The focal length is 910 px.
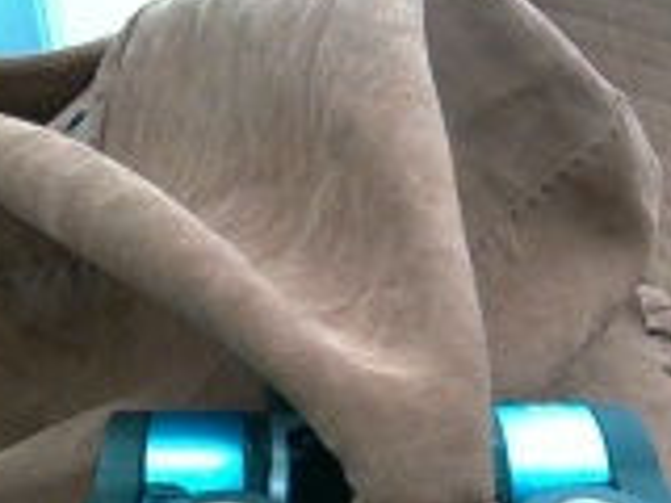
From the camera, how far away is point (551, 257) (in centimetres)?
15.6

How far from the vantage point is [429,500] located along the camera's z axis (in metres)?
0.073

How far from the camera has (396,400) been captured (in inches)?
2.98

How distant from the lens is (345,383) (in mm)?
77

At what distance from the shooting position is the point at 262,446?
0.089 m
